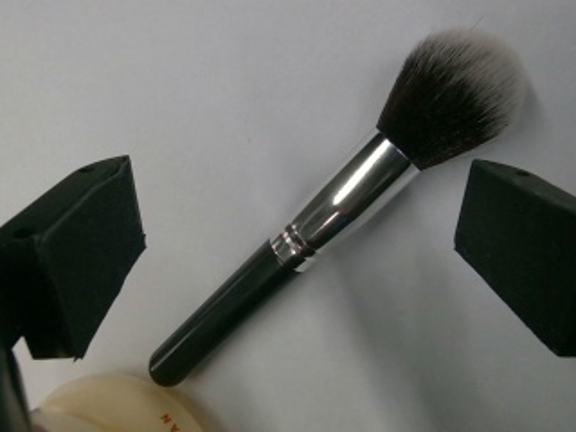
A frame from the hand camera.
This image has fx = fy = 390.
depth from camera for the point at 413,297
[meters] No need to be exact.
0.13
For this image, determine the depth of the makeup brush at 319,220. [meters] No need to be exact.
0.13
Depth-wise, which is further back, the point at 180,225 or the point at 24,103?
point at 24,103
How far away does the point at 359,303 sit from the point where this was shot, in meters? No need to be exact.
0.14
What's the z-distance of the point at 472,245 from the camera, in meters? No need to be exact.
0.09
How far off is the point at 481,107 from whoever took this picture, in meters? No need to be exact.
0.10
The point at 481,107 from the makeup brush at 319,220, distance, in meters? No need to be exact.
0.06
